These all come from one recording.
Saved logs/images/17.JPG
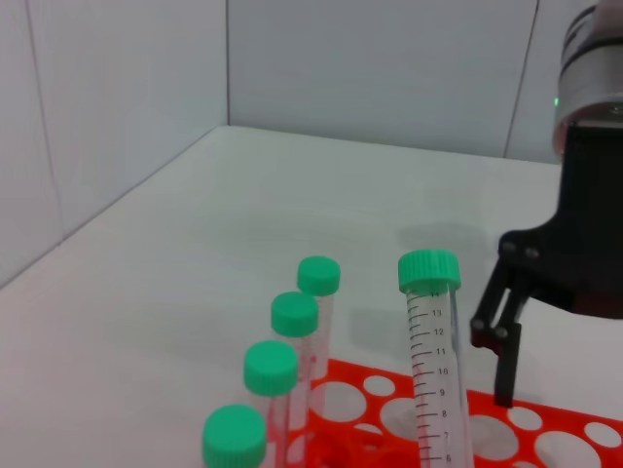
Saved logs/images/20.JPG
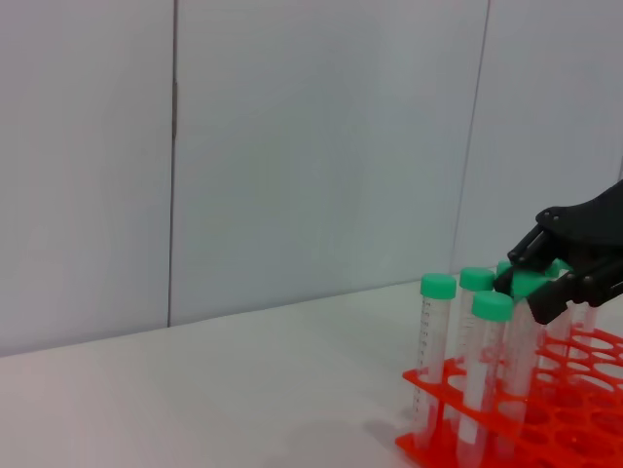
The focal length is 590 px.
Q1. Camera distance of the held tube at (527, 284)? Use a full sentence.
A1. The held tube at (527, 284) sits 34.3 centimeters from the camera.

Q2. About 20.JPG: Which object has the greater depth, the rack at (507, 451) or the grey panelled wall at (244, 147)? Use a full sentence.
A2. Checking the rack at (507, 451) against the grey panelled wall at (244, 147), the farther from the camera turns out to be the grey panelled wall.

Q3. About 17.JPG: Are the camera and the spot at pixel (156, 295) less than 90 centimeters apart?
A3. yes

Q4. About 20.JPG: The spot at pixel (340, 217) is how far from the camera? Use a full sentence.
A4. The image puts the spot at pixel (340, 217) at a depth of 63.8 centimeters.

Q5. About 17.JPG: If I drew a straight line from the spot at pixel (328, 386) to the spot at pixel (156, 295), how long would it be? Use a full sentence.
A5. The straight-line distance between the spot at pixel (328, 386) and the spot at pixel (156, 295) is 19.5 centimeters.

